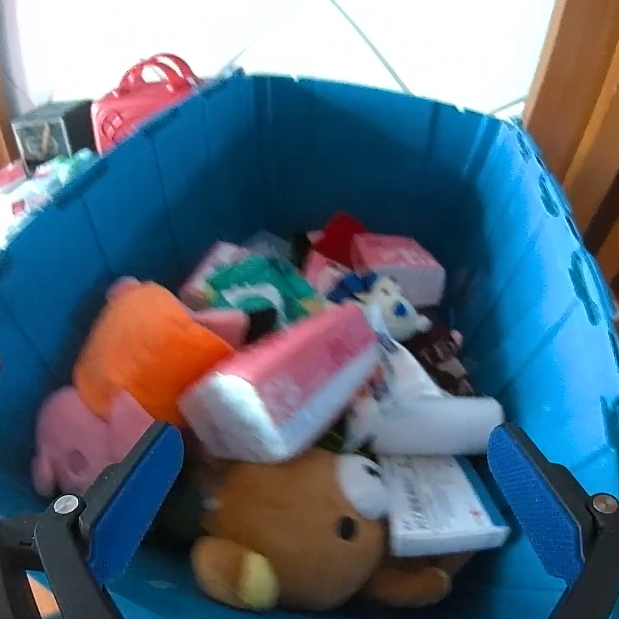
A person stands in front of the camera, facing it. Which of their hands, right or left, is nearer to the blue plastic crate at pixel (537,289)?
left
Which is safer from a crop that removes the top part of the photo, the pink tissue pack or the brown bear plush?
the brown bear plush
